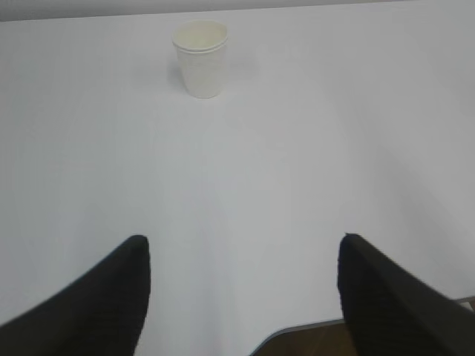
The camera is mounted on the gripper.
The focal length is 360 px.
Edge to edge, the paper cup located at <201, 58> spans 61 mm.
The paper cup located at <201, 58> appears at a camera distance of 466 mm.
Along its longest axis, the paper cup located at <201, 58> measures 103 mm.
